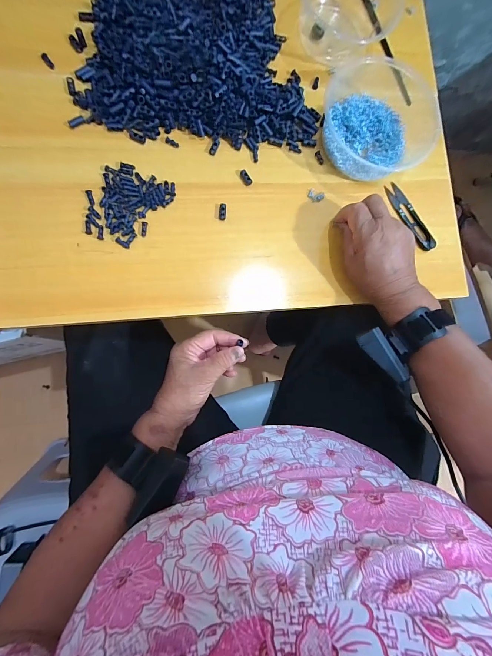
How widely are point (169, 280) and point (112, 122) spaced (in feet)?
0.657

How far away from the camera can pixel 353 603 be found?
160 millimetres

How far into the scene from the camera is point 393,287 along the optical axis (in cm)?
33.1

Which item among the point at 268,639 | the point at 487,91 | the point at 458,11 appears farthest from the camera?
the point at 487,91

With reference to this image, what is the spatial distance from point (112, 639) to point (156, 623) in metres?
0.025

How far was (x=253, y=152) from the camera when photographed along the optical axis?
1.236ft

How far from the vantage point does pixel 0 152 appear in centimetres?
33.2

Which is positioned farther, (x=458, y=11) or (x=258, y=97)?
(x=458, y=11)

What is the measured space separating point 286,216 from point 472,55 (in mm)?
764

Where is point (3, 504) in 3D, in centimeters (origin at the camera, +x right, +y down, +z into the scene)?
(-41.7, 30.3, 50.9)

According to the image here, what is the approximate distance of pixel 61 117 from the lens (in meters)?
0.347

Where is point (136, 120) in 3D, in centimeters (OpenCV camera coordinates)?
(-13.2, -24.8, 35.4)

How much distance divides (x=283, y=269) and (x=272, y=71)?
26.6cm

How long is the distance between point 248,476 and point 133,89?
44.4 centimetres

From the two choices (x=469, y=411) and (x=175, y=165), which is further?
(x=175, y=165)

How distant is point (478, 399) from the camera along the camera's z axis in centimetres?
27.9

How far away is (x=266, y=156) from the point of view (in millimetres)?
380

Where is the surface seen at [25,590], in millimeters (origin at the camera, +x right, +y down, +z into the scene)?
(-183, 218, 245)

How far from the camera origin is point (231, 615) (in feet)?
0.522

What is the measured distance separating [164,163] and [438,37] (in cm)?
77.0

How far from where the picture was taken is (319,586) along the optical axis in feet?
0.554

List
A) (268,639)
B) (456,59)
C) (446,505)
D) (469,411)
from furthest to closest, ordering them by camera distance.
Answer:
(456,59), (469,411), (446,505), (268,639)

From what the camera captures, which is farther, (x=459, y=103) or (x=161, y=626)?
(x=459, y=103)
